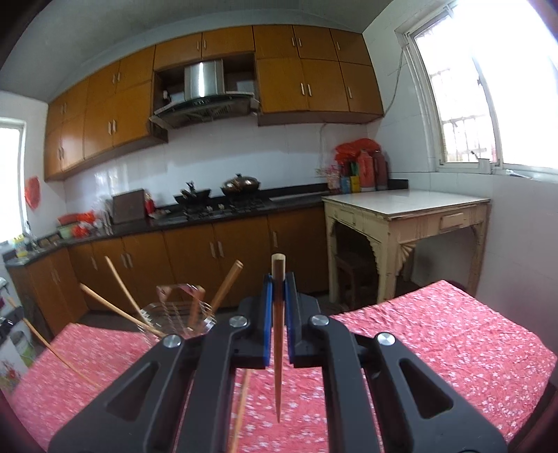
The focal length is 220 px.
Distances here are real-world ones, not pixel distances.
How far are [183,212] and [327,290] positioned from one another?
1.312m

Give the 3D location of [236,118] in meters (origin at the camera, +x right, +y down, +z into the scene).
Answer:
(-0.379, -0.988, 1.753)

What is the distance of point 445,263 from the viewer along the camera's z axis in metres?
1.151

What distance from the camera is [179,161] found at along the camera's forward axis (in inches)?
69.12

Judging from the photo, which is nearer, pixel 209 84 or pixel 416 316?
pixel 416 316

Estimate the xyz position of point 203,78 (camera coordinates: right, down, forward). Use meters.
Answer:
(-0.606, -1.200, 1.350)

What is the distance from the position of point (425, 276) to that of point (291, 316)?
5.832 feet

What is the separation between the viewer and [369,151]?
166.5 cm

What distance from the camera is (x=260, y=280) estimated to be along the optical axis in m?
1.489

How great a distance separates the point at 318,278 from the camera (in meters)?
1.550

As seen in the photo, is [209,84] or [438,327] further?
[209,84]

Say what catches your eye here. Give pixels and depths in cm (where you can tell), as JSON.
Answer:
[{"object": "darker wooden chopstick", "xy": [278, 331]}, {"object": "glass holder", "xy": [178, 317]}, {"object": "cream side table", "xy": [405, 209], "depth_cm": 68.9}]

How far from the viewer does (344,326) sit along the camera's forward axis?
0.073 m

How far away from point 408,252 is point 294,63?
1.620m

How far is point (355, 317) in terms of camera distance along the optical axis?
0.441 metres

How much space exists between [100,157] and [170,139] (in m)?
0.731

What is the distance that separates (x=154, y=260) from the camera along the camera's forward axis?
1.347m

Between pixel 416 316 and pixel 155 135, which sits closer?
pixel 416 316
